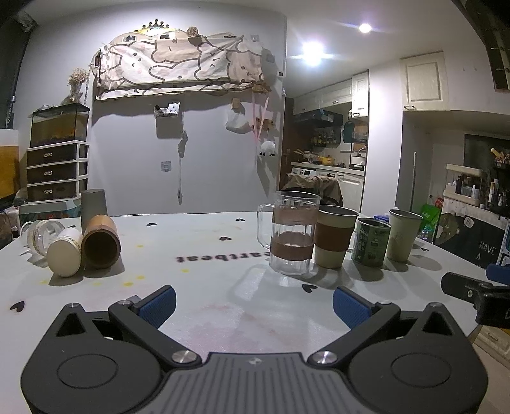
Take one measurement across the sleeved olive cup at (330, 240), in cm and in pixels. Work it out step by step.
True size ~ 11.9 cm
Endpoints: (324, 268), (339, 206)
Size in the image = sqrt((339 - 324)**2 + (268 - 206)**2) = 64 px
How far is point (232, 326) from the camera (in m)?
0.26
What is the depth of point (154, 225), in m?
0.59
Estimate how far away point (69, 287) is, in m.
0.28
